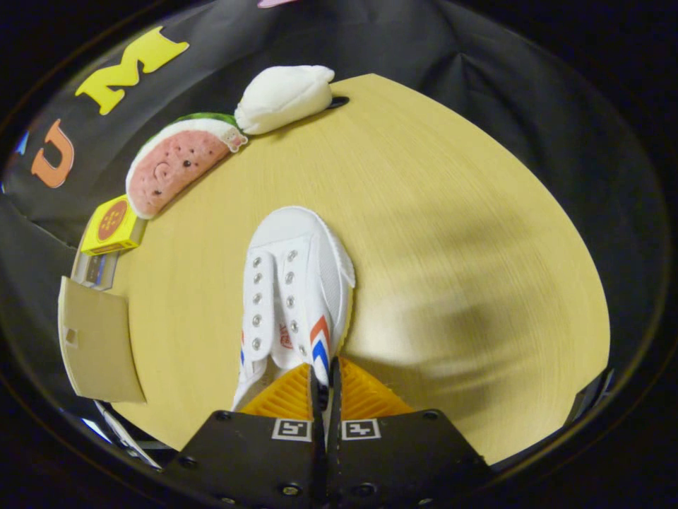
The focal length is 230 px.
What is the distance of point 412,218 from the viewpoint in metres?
0.19

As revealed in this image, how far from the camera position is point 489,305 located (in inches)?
5.21

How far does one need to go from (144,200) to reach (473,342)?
544 millimetres

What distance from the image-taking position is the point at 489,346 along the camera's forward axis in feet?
0.39

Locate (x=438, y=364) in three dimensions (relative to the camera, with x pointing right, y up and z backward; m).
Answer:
(0.068, -0.084, -0.126)

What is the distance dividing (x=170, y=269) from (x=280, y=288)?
252 mm

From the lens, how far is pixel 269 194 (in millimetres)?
267

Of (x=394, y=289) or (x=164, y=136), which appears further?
(x=164, y=136)

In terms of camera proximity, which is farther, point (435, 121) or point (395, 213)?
point (435, 121)

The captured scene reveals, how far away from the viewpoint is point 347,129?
279 mm

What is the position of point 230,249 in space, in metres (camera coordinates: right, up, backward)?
(-0.127, 0.008, -0.247)

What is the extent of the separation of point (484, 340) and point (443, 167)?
0.19 meters

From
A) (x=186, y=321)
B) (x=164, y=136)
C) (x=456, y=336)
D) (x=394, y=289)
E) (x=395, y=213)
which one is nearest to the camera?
(x=456, y=336)

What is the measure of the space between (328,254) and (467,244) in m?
0.11

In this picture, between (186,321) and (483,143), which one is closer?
(483,143)

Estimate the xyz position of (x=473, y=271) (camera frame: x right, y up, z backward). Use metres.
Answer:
(0.101, -0.014, -0.149)

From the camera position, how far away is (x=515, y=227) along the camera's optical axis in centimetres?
15.0

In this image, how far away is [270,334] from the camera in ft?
0.44

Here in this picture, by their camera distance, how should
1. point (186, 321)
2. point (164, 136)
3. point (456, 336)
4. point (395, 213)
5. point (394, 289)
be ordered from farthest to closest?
point (164, 136)
point (186, 321)
point (395, 213)
point (394, 289)
point (456, 336)

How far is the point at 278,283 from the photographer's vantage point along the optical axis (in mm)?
158

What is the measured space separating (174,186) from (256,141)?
18.4cm

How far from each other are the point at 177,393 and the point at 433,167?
428 millimetres

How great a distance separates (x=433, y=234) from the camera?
0.17m
